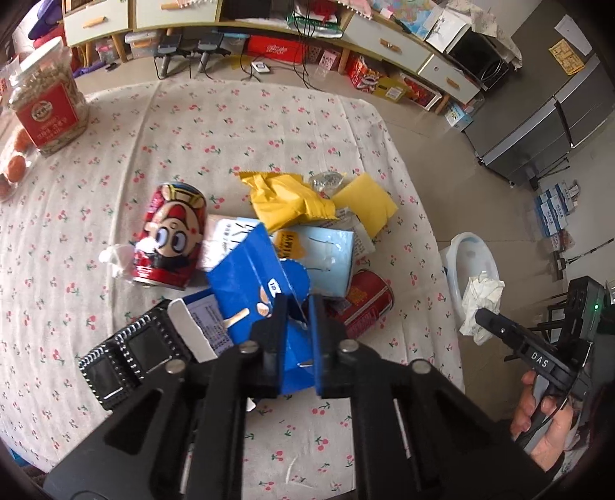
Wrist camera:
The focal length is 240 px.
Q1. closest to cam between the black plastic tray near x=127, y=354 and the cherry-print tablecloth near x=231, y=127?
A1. the black plastic tray

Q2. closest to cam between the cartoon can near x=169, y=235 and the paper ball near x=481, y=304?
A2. the cartoon can

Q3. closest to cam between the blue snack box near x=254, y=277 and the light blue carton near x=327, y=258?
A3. the blue snack box

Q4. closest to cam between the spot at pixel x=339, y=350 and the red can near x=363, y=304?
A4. the spot at pixel x=339, y=350

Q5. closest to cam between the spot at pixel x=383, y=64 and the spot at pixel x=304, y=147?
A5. the spot at pixel x=304, y=147

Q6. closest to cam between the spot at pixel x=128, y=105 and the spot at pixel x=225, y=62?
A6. the spot at pixel x=128, y=105

